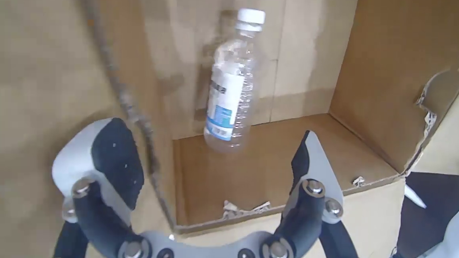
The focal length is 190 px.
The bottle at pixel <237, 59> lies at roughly 21.8 centimeters from the camera.
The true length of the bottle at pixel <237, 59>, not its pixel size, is 17.8 centimeters.
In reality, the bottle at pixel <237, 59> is 5.4 centimeters wide.
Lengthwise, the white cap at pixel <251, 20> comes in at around 2.9 centimeters.
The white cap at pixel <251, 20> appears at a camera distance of 19.9 centimeters.
